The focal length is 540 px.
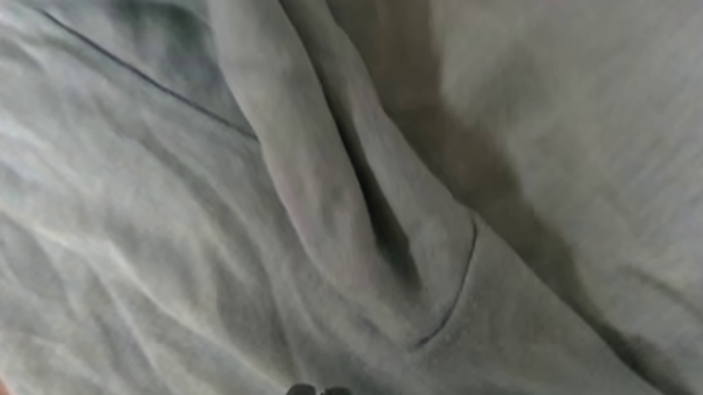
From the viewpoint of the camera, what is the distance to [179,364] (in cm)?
12.8

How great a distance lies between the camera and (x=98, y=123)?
0.423 ft

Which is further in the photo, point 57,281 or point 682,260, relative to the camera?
point 57,281

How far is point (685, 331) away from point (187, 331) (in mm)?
108

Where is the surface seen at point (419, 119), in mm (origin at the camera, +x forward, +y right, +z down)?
(125, 15, -18)

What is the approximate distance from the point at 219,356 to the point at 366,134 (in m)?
0.062

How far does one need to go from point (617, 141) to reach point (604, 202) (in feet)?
0.043

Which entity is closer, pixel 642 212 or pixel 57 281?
pixel 642 212

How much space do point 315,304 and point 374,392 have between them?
0.023 m

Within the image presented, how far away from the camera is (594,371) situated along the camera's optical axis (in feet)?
0.360

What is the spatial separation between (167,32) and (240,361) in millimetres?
81

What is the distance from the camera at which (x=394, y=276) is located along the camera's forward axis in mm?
113

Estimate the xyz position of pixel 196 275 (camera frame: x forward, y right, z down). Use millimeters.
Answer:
(125, -37, 19)

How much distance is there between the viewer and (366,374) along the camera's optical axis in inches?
4.58

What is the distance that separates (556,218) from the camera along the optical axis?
4.64 inches

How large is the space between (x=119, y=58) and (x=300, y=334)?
3.15 inches

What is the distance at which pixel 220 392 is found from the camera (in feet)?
0.409

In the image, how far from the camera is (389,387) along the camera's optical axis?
116 millimetres

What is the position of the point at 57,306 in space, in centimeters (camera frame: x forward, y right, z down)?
(13.5, -7.7, 2.9)

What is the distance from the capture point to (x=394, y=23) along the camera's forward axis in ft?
0.422
